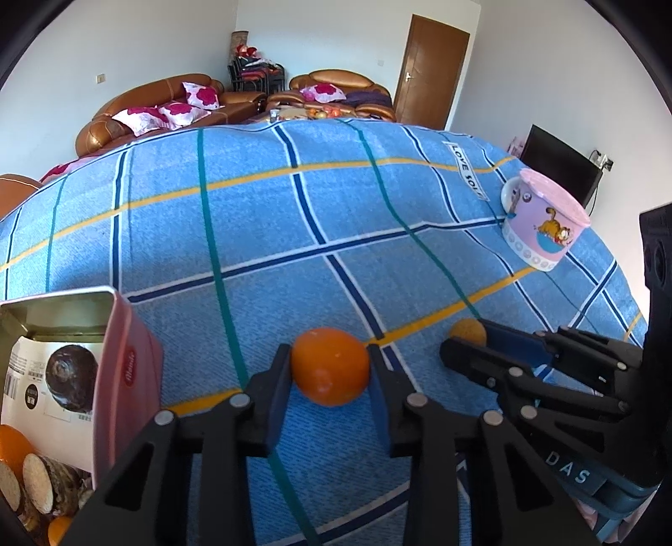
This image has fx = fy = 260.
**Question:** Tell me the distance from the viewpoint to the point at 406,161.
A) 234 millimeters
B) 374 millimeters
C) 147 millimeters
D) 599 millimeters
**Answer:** A

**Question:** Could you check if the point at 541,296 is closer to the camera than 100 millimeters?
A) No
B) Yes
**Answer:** A

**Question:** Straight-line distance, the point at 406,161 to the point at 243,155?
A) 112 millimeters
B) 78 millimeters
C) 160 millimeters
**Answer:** C

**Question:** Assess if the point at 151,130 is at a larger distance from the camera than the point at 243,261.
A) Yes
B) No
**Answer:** A

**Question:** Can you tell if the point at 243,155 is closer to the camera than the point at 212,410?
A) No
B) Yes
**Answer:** A

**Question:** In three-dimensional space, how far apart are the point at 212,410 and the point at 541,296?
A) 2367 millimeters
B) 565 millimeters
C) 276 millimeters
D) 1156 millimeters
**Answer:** C

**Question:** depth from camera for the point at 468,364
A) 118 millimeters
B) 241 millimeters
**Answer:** A

